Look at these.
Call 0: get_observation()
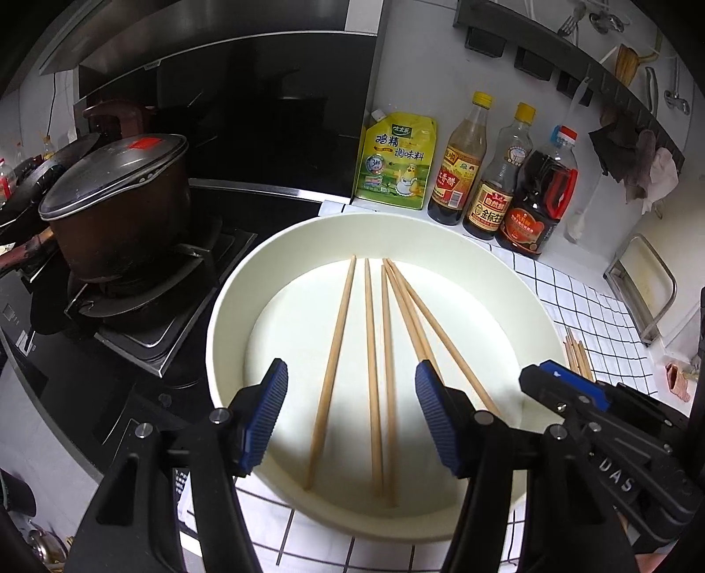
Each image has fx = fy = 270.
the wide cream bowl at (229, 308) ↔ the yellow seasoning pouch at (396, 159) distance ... 39 cm
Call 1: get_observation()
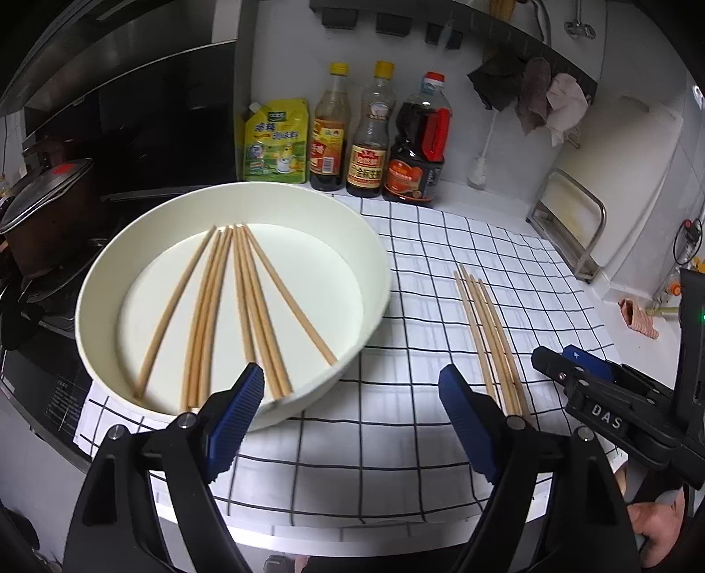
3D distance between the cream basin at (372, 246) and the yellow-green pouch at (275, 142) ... 36 cm
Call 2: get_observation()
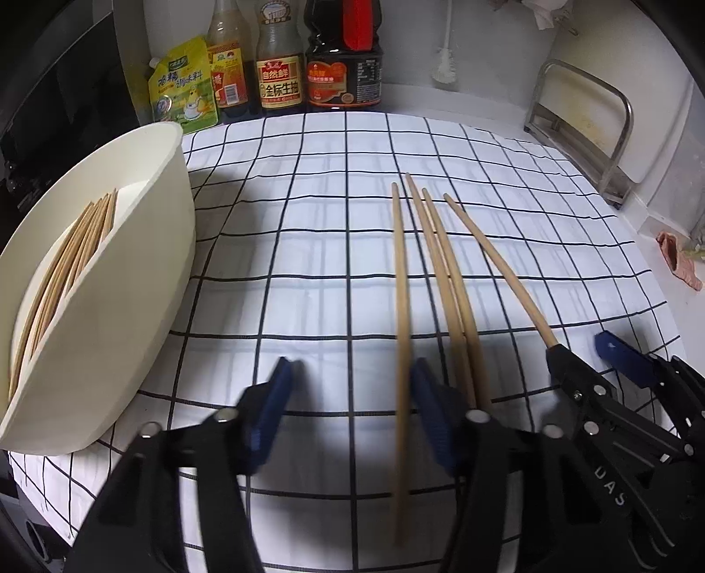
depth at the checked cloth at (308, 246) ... 17 cm
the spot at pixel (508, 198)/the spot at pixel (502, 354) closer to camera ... the spot at pixel (502, 354)
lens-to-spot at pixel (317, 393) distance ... 12 cm
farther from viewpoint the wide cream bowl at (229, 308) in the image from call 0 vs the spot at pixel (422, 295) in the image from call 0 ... the spot at pixel (422, 295) in the image from call 0
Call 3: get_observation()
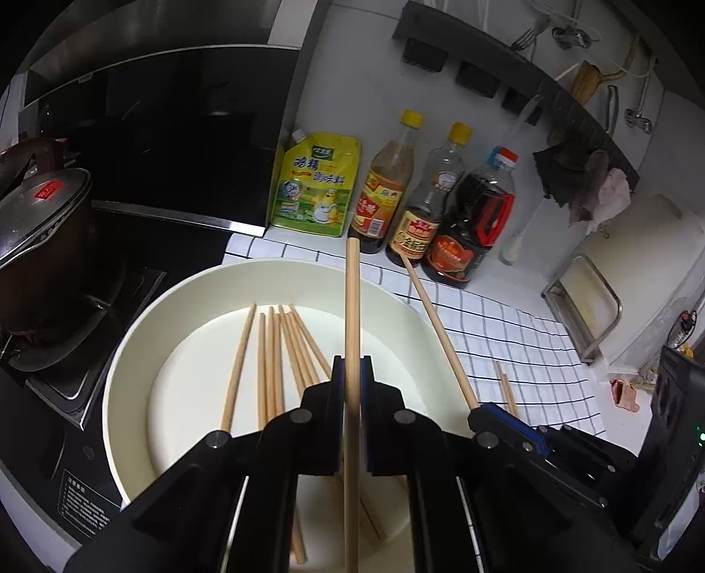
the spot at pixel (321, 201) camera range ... 42 cm
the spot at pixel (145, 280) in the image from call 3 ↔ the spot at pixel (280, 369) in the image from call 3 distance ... 22 cm
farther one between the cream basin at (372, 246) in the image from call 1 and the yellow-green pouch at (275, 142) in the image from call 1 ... the yellow-green pouch
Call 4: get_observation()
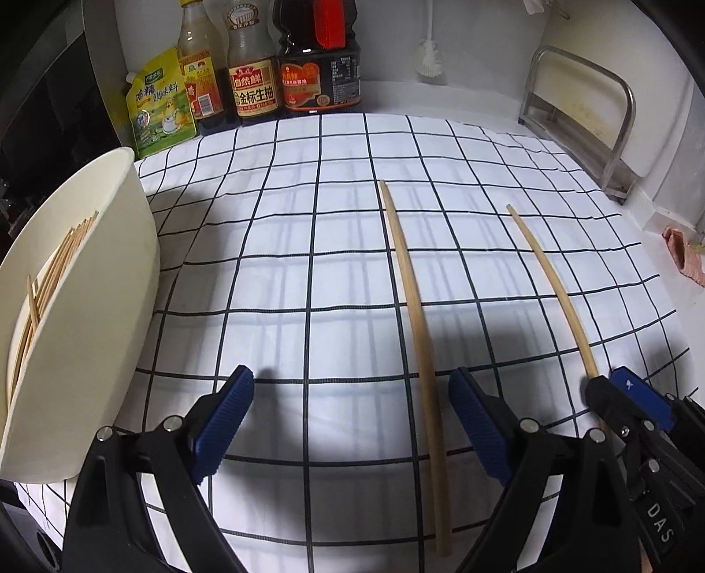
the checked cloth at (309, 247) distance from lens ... 16 cm
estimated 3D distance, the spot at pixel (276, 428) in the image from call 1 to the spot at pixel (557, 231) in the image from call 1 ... 70 cm
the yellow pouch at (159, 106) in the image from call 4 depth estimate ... 26 cm
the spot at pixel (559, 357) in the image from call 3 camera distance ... 40 cm
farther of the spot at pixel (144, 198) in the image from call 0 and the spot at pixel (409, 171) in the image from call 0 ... the spot at pixel (409, 171) in the image from call 0
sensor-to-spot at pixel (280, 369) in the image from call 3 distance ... 23 cm
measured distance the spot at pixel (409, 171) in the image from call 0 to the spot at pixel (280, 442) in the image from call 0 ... 44 cm
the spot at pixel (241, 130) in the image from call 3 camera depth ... 30 cm
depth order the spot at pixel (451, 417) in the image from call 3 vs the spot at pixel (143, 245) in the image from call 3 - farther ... the spot at pixel (143, 245) in the image from call 3
